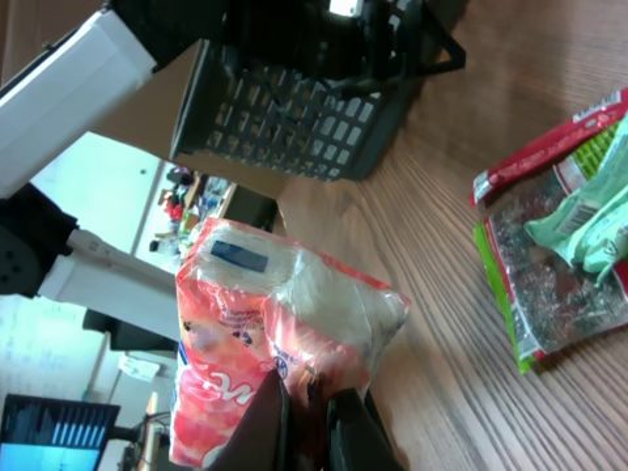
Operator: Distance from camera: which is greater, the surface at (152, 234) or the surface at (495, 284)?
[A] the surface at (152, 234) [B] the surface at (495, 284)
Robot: A
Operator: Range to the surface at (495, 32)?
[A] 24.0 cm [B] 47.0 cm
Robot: B
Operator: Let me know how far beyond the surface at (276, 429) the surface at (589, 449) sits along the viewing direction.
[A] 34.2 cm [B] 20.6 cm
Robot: B
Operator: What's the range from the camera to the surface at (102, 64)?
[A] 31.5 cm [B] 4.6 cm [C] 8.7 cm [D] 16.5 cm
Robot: A
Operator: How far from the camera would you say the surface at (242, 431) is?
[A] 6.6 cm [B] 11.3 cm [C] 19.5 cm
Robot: A
